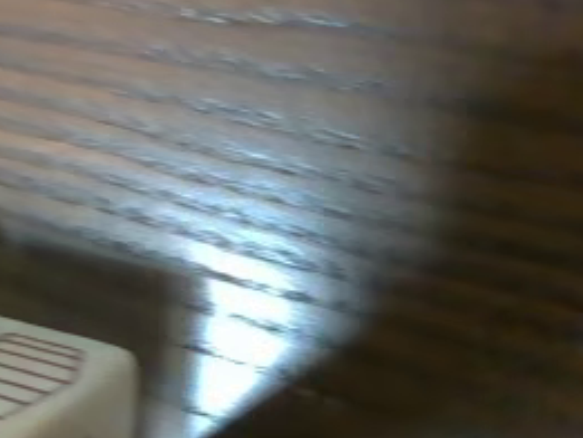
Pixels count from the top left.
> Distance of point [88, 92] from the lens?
3.5 inches
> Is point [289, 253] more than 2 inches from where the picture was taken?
yes
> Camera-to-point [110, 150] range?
3.6 inches
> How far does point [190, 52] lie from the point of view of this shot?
3.4 inches
